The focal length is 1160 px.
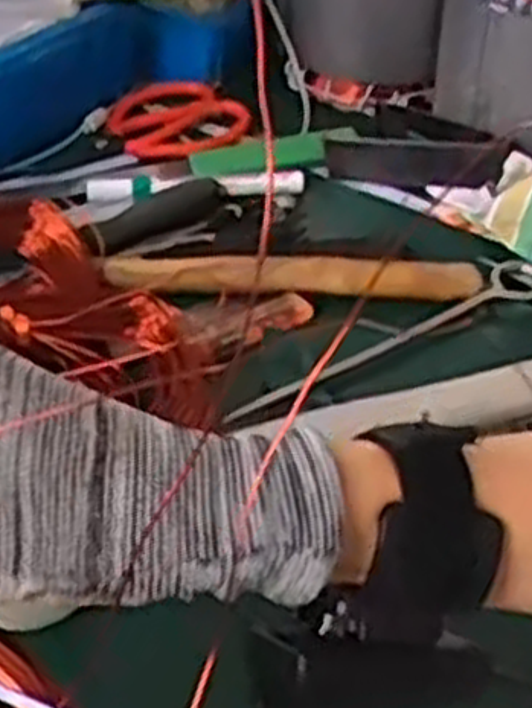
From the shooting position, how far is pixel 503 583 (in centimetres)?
34.3

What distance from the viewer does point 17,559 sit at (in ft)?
0.951

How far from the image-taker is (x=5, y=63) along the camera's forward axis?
73.3cm

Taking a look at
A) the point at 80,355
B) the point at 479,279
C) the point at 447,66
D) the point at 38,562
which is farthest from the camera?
the point at 447,66

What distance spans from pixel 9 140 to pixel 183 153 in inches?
4.67

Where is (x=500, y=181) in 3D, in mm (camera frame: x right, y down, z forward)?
(146, -107, 720)

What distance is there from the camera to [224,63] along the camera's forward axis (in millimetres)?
855

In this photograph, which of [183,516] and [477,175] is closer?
[183,516]

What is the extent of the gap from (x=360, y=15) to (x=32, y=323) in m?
0.369

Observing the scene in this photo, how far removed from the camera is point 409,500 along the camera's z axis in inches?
12.47

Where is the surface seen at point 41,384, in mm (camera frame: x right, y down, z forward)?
(-58, 8, 300)

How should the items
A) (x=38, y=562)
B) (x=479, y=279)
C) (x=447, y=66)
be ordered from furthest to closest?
(x=447, y=66) → (x=479, y=279) → (x=38, y=562)

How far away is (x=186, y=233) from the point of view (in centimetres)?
71.5

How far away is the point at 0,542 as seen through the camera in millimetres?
288

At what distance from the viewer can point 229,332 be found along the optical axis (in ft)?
2.089

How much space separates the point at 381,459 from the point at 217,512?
4.8 centimetres

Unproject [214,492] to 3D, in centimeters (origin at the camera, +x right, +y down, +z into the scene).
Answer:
(-1.3, 3.6, 30.1)

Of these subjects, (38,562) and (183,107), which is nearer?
(38,562)

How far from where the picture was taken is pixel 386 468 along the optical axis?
316 millimetres

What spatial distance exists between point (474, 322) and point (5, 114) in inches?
13.35

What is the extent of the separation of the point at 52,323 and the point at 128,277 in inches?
3.28

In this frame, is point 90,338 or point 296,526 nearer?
point 296,526

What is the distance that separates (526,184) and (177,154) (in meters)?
0.239
